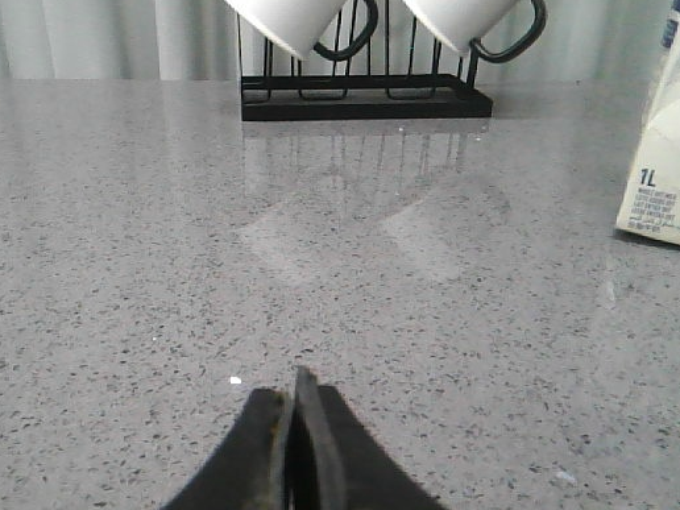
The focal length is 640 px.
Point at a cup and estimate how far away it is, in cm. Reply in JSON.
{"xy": [460, 19], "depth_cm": 52.2}
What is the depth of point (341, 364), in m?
0.25
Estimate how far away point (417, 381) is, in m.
0.24
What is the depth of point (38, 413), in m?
0.22
